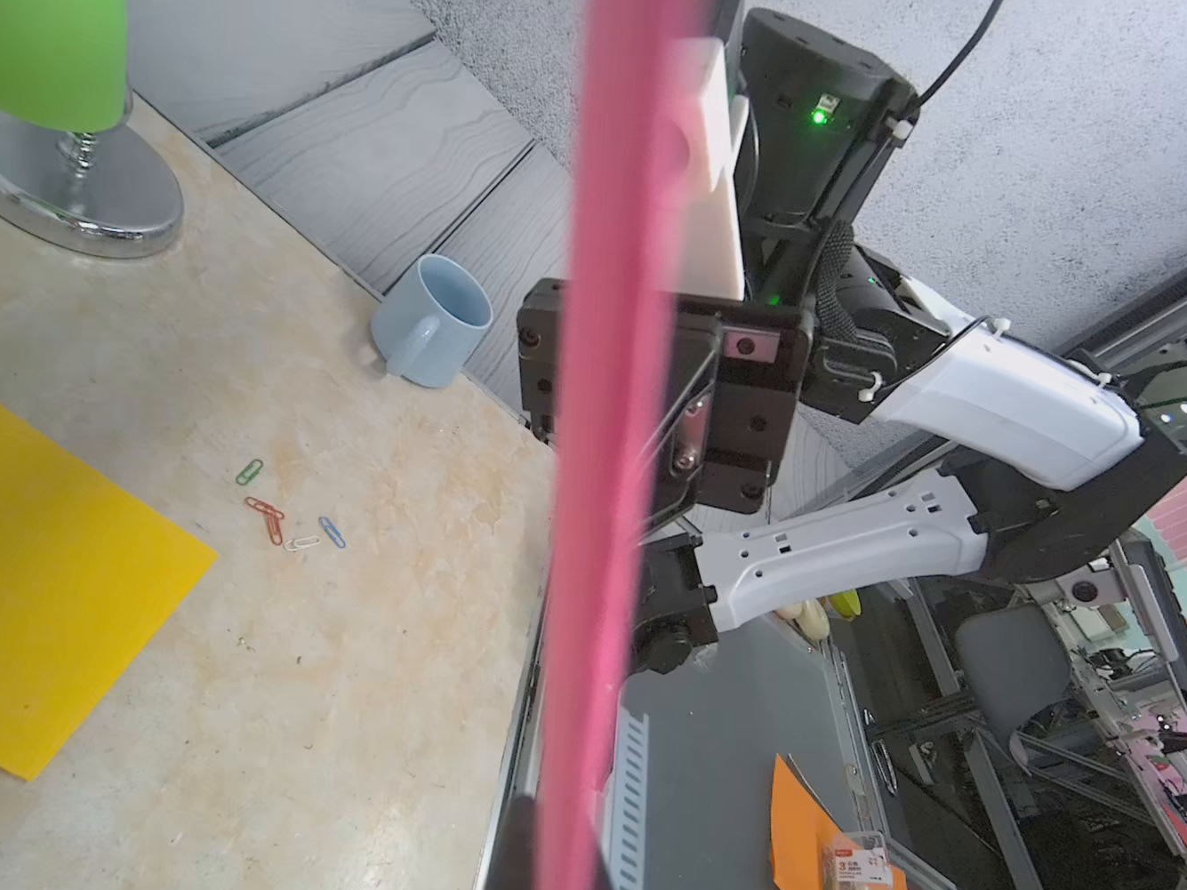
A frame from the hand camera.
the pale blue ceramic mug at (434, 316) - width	96 mm
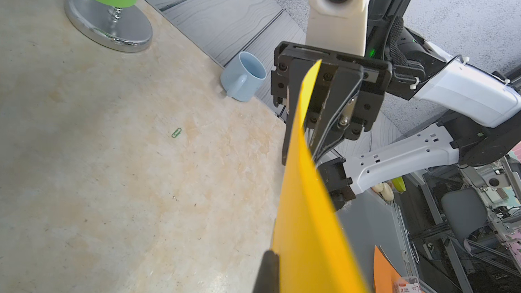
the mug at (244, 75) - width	99 mm
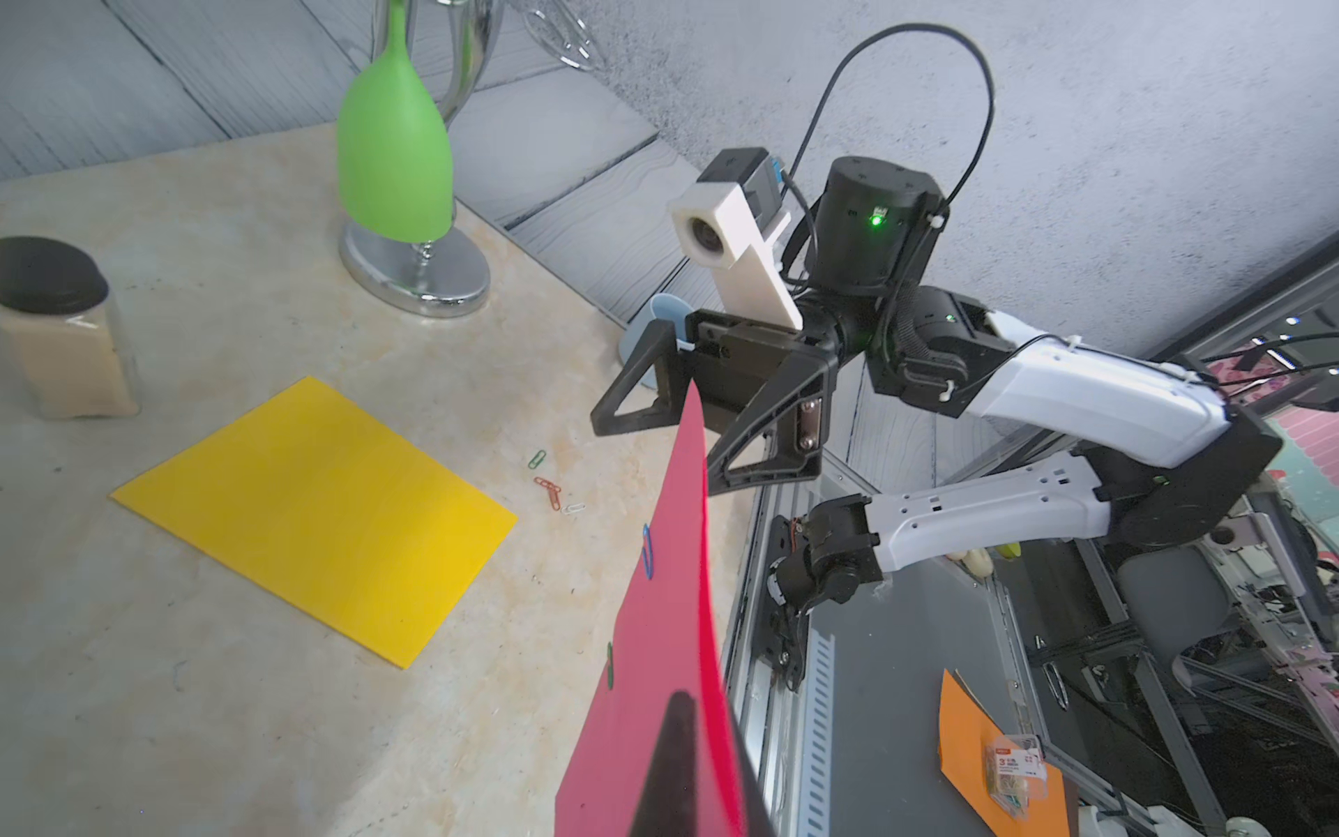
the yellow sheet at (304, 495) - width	148 mm
